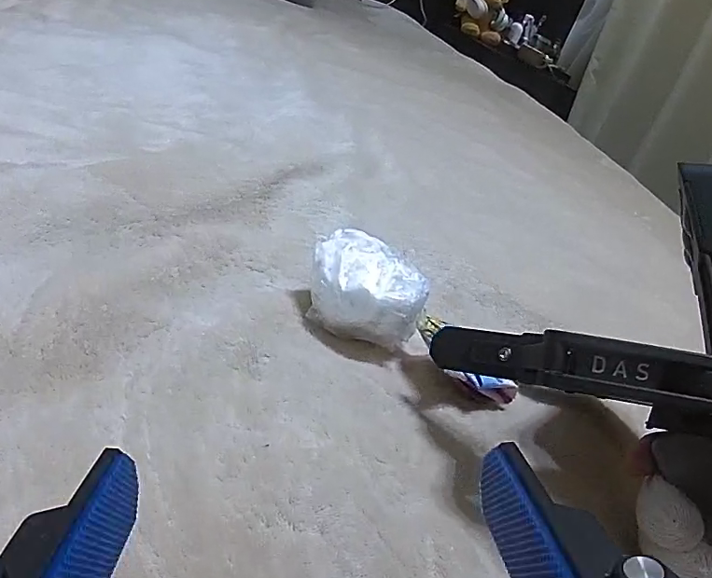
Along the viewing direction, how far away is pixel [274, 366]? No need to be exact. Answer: 24 cm
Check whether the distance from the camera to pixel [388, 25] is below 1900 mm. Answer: Yep
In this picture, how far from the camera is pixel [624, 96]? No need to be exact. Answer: 184 cm
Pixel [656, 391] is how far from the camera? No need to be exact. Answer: 18 cm
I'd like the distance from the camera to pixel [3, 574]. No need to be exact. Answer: 7 cm
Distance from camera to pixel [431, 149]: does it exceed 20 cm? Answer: Yep
